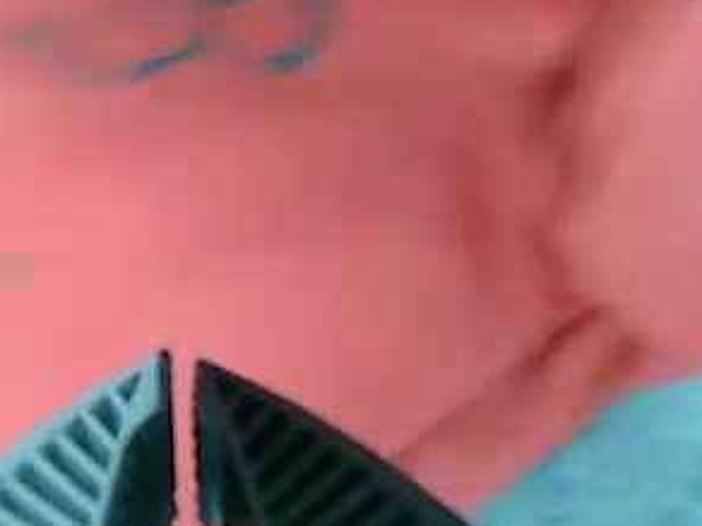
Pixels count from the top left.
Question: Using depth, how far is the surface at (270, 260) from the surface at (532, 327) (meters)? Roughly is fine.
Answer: 0.05 m

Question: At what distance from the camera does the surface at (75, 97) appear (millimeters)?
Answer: 181 mm

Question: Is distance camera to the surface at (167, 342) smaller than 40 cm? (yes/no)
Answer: Yes

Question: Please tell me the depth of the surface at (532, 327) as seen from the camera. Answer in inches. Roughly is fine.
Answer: 7 in

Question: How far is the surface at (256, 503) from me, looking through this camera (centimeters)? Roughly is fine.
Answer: 11 cm

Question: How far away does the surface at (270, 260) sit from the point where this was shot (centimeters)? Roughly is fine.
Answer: 19 cm

